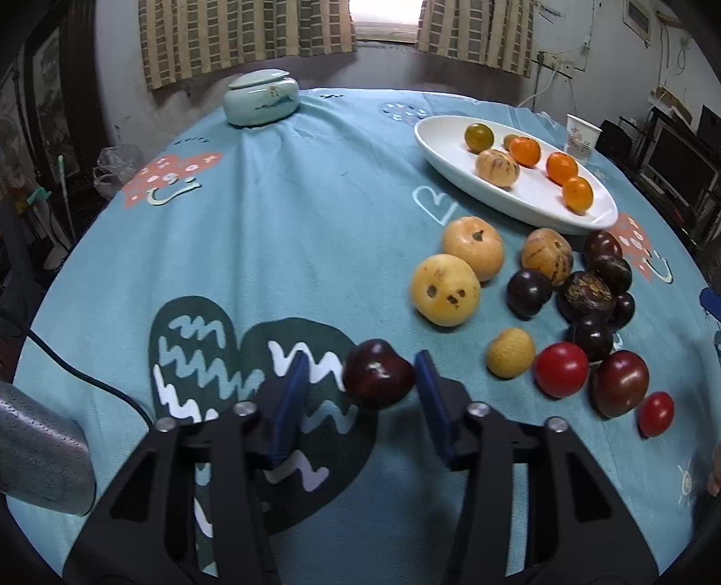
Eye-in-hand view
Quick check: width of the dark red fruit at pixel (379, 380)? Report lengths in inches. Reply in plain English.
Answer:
The width across the dark red fruit at pixel (379, 380) works out to 1.2 in.
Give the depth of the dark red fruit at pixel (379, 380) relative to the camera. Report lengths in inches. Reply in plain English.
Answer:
The depth of the dark red fruit at pixel (379, 380) is 4.2 in.
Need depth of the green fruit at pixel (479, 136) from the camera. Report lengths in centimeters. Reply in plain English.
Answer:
The green fruit at pixel (479, 136) sits 27.6 cm from the camera.
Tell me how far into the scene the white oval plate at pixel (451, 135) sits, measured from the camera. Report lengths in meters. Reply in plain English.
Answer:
The white oval plate at pixel (451, 135) sits 0.308 m from the camera.
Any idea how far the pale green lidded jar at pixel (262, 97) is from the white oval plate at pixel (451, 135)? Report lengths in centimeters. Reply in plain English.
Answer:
Taking depth into account, the pale green lidded jar at pixel (262, 97) and the white oval plate at pixel (451, 135) are 29.4 cm apart.
